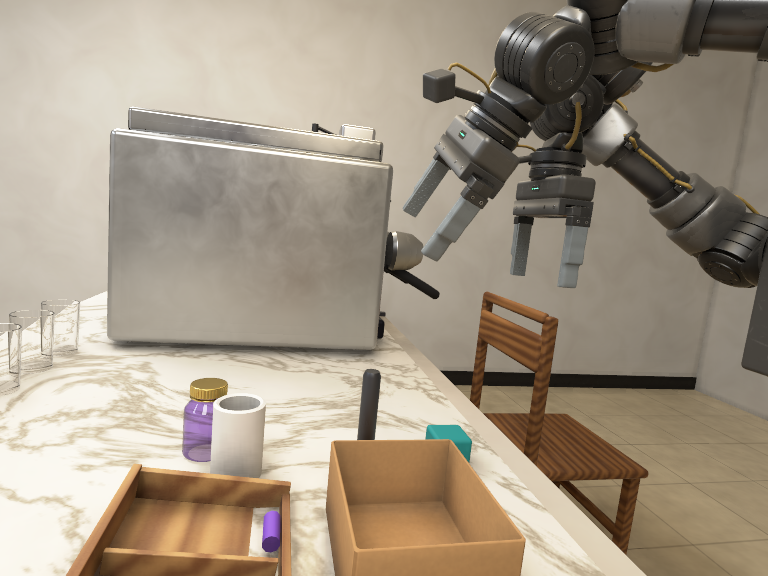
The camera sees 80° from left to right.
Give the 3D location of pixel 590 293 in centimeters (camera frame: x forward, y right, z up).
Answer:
(394.3, 178.2, -4.7)

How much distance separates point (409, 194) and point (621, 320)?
223.2 cm

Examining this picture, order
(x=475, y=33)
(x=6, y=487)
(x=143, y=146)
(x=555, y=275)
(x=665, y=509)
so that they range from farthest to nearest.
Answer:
(x=555, y=275)
(x=475, y=33)
(x=665, y=509)
(x=143, y=146)
(x=6, y=487)

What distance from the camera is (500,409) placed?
3353mm

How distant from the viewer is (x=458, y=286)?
367.6 centimetres

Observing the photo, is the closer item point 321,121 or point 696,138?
point 321,121

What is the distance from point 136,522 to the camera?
405 mm

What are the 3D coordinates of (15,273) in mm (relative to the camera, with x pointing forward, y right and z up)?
(3003, -2421, 95)

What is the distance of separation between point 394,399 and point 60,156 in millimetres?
3199

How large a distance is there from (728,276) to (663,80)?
3.87m

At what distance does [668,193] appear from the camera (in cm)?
76.7

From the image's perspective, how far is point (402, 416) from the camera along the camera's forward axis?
722 millimetres

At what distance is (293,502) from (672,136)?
14.793 ft

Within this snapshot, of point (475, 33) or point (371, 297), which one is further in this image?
point (475, 33)

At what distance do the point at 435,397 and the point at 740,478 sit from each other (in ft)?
9.33

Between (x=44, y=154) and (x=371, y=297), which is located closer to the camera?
(x=371, y=297)

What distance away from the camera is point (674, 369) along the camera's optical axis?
4257 millimetres

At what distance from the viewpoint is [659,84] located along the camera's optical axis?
3781mm

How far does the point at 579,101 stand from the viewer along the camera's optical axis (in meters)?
0.53

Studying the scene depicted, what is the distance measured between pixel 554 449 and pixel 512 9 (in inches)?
125.77

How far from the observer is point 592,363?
4056 millimetres

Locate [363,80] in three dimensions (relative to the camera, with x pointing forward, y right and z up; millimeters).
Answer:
(3281, -147, 1490)

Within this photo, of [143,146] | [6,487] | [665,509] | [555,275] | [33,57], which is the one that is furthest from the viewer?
[555,275]
